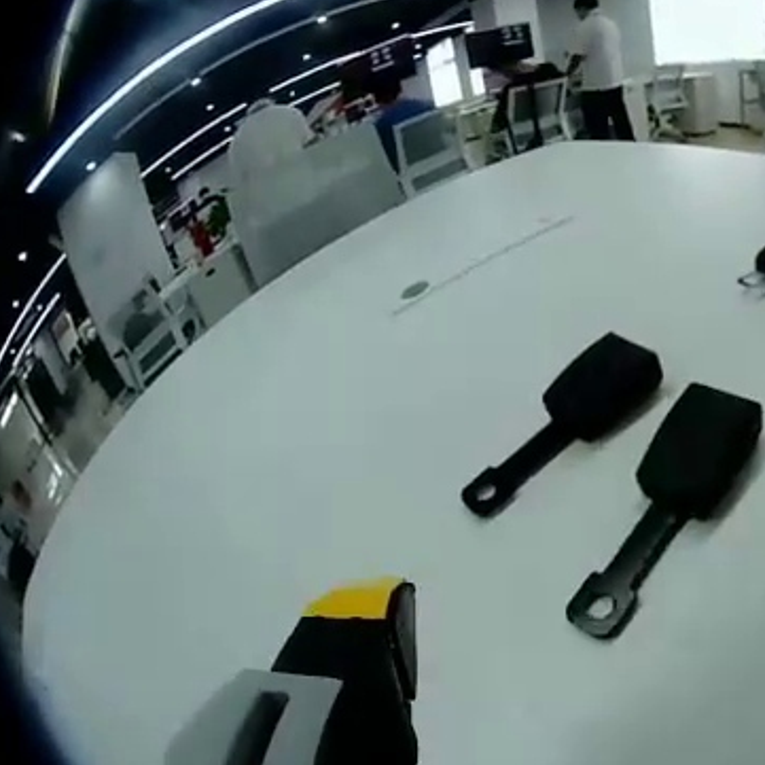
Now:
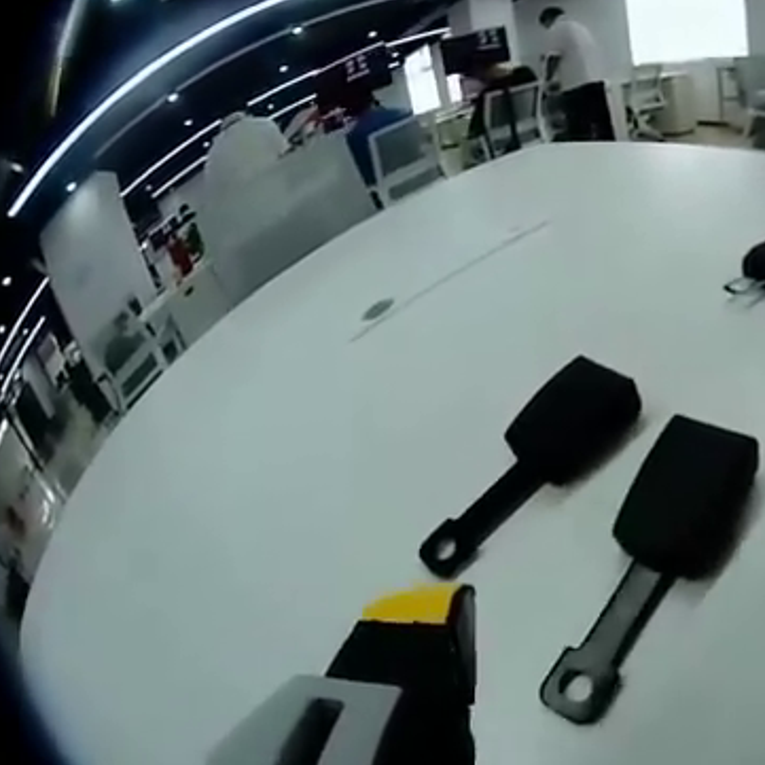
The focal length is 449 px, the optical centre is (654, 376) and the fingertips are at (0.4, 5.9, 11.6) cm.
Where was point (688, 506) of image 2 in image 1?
[700, 455]
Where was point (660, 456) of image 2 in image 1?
[677, 416]
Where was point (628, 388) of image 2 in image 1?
[652, 361]
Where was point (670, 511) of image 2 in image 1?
[685, 463]
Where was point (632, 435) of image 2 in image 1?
[654, 401]
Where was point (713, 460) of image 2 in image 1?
[722, 421]
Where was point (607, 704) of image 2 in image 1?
[625, 622]
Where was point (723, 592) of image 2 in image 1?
[729, 532]
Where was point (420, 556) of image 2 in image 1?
[462, 498]
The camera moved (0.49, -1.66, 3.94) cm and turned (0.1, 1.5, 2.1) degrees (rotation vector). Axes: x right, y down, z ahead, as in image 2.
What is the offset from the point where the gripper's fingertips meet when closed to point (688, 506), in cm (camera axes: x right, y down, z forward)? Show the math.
In image 1: (700, 455)
Lens distortion: small
Without the rotation = (700, 455) rotated by (-0.1, -1.5, -2.1) degrees = (691, 454)
Disparity in y = 454 - 506 = -52 px
Pixels from centre = 454 - 376 = 78 px
Depth = (focal length * move down - pixels from centre * move ahead) / disparity = (449 * (-1.66) - 78 * 3.94) / (-52) = (-745.34 - 307.32) / (-52) = -1052.66 / (-52) = 20.2 cm
Right of the camera ≈ 1.6 cm
Down from the camera ≈ 6.0 cm
Offset = (right, down, depth) - fingertips = (1.6, 6.0, 20.2) - (0.4, 5.9, 11.6) = (1.2, 0.1, 8.6) cm
Is that point where the fingertips would close? no
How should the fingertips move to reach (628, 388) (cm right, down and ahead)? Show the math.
In image 1: (652, 361)
Lens distortion: small
Without the rotation = (652, 361) rotated by (-0.1, -1.5, -2.1) degrees = (640, 362)
Disparity in y = 362 - 388 = -26 px
Pixels from centre = 362 - 376 = -14 px
Depth = (focal length * move down - pixels from centre * move ahead) / disparity = (449 * (-1.66) - (-14) * 3.94) / (-26) = (-745.34 - (-55.16)) / (-26) = -690.18 / (-26) = 26.5 cm
Right of the camera = (x - centre x) * depth / focal length = (628 - 654) * 26.5 / 449 = -1.5 cm
Down from the camera = (y - centre y) * depth / focal length = (388 - 376) * 26.5 / 449 = 0.7 cm
Offset = (right, down, depth) - fingertips = (-1.5, 0.7, 26.5) - (0.4, 5.9, 11.6) = (-1.9, -5.2, 14.9) cm
Is that point where the fingertips would close? no
